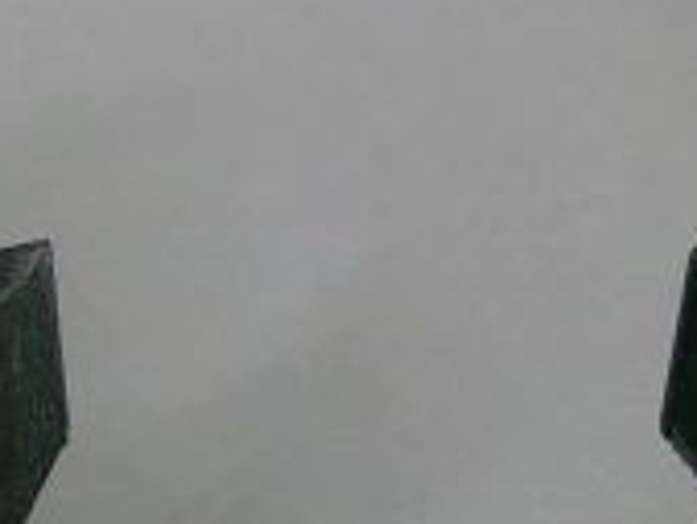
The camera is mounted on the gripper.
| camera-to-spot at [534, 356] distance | 182 mm. |
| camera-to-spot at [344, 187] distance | 195 mm. |
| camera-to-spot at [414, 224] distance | 194 mm. |
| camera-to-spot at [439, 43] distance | 228 mm. |
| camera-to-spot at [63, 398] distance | 111 mm. |
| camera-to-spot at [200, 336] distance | 167 mm. |
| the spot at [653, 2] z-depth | 255 mm. |
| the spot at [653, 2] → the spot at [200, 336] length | 166 mm. |
